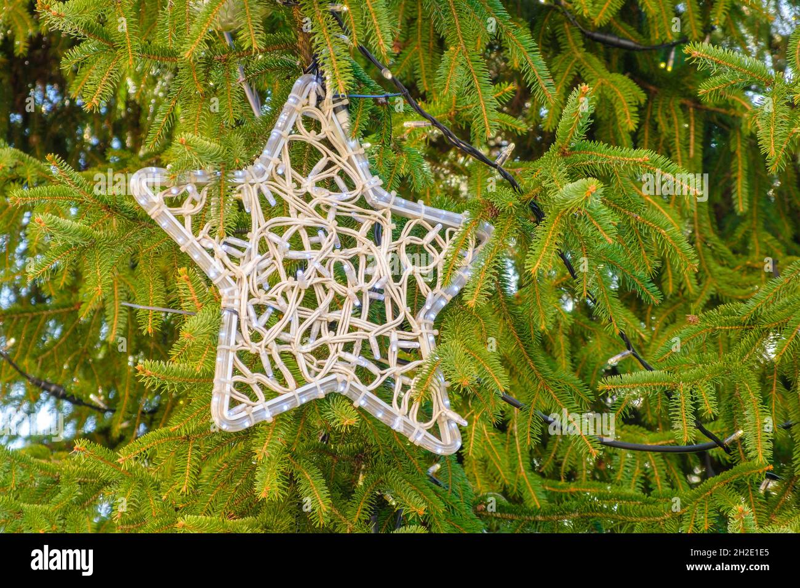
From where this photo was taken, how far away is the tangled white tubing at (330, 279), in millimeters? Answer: 1632
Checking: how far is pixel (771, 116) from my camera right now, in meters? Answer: 1.630
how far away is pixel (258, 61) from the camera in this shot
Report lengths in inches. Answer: 68.5
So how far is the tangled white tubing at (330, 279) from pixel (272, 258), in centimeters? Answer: 8.2
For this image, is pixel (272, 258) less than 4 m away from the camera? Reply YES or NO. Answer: YES
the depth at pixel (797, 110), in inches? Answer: 64.1
